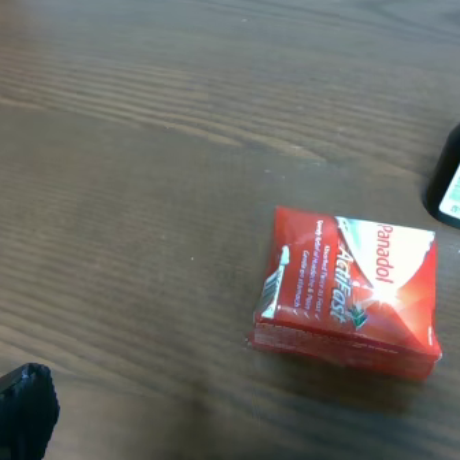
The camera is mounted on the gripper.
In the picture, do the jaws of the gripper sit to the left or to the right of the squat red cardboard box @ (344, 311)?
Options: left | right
left

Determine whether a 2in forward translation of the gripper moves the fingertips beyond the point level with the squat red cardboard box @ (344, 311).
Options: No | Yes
No

